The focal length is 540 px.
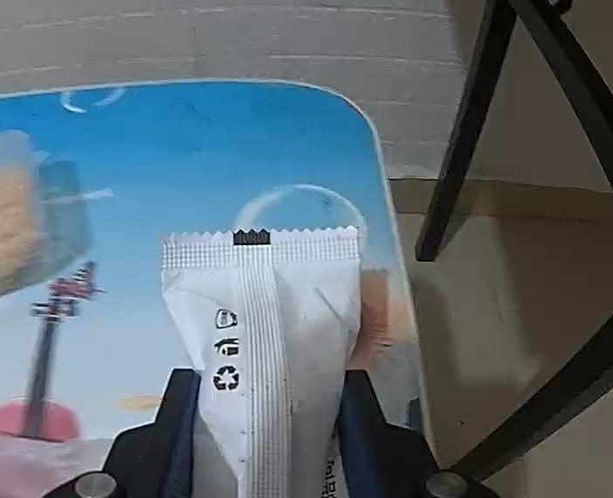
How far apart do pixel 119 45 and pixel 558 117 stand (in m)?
0.64

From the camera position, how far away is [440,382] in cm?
76.3

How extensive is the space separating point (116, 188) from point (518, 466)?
0.70m

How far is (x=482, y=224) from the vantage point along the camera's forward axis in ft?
3.04

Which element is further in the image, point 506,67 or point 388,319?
point 506,67

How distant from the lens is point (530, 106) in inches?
28.03

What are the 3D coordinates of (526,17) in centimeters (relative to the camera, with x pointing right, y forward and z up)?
(19.7, 41.3, 20.3)

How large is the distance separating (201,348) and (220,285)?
0.062 ft

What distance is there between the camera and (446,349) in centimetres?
79.3

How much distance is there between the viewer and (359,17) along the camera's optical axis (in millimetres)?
620

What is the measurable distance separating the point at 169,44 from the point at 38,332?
58.2 centimetres

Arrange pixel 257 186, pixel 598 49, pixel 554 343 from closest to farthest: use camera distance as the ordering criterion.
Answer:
pixel 257 186 < pixel 598 49 < pixel 554 343

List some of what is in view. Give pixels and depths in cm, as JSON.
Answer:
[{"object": "white packet", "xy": [265, 347], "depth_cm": 11.3}]

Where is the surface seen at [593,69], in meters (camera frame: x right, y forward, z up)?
(0.212, 0.337, 0.130)

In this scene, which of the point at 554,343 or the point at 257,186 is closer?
the point at 257,186

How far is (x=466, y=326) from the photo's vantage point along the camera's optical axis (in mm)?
816

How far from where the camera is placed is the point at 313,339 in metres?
0.12

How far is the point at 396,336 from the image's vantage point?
164 mm
